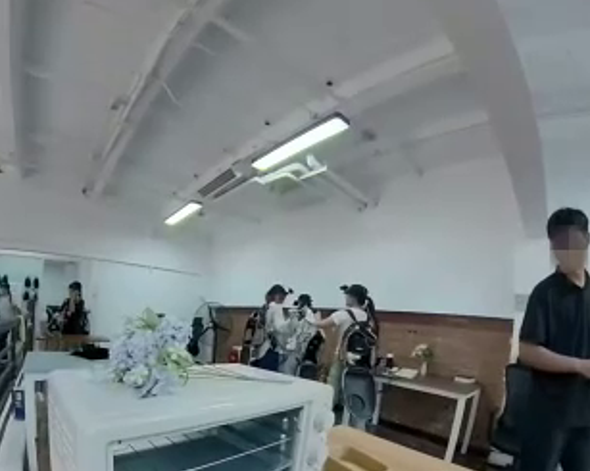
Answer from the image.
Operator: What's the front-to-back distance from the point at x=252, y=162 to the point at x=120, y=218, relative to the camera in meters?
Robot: 1.82
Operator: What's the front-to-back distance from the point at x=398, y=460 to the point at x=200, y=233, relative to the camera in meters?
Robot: 5.41
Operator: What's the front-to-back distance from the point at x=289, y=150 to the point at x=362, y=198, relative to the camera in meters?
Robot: 0.83
